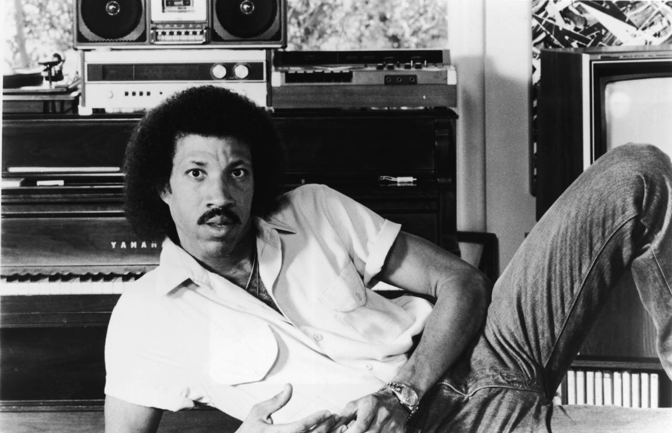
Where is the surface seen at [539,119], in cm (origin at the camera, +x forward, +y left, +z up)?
(246, -65, 31)

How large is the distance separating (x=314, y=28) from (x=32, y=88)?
99cm

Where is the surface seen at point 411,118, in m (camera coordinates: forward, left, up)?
(2.04, -0.20, 0.26)

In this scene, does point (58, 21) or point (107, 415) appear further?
point (58, 21)

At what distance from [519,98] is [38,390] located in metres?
1.80

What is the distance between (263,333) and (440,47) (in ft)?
5.25

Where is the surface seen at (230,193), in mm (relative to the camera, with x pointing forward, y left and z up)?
(1429, 196, 43)

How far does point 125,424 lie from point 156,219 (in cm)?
43

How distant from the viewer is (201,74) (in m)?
2.03

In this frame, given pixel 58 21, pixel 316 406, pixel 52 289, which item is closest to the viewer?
pixel 316 406

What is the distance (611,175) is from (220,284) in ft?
2.38

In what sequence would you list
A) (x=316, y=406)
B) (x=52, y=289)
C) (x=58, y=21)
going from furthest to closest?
(x=58, y=21), (x=52, y=289), (x=316, y=406)

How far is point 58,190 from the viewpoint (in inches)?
77.4

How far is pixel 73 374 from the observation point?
2.28 metres

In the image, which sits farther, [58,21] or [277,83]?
[58,21]

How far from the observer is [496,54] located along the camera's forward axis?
262cm

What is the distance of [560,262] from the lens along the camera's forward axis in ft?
4.52

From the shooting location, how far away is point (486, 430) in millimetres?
1364

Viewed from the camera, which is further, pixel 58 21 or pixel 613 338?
pixel 58 21

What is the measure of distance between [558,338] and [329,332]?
423 mm

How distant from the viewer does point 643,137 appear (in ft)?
6.56

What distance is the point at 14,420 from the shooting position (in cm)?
192

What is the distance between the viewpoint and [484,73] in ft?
8.63
